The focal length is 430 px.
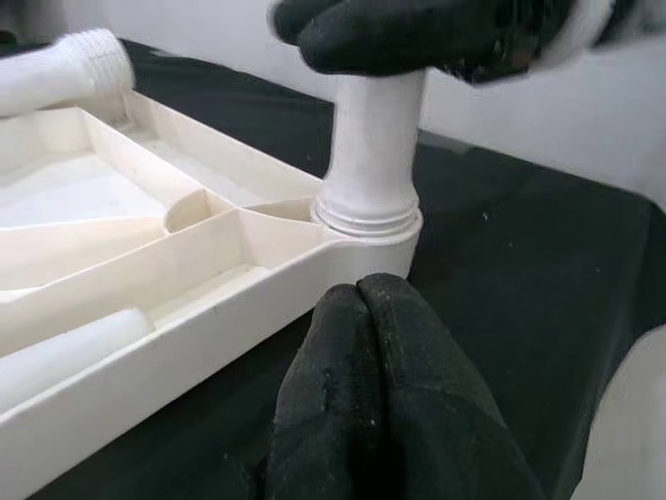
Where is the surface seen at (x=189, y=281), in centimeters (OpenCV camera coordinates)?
(-6.4, 1.0, 18.4)

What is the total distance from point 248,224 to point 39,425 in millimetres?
111

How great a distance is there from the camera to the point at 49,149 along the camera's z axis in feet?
1.031

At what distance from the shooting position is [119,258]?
0.152 m

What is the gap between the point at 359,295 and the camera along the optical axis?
8.7 centimetres

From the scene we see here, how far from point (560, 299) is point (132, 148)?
273 mm

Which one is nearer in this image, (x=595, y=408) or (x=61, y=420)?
(x=61, y=420)

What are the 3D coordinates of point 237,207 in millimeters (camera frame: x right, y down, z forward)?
(-45, -24, 191)

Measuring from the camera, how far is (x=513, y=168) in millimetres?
387

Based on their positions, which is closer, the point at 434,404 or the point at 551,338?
the point at 434,404

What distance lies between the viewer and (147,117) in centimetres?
35.0

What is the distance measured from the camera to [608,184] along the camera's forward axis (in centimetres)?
37.8

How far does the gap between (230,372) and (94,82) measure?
0.885ft

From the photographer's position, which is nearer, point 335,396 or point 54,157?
point 335,396

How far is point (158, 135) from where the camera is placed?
346mm

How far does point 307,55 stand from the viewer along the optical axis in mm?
127

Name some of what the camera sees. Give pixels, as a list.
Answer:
- threaded collar (366, 219)

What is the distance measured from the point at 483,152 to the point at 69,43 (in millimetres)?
363
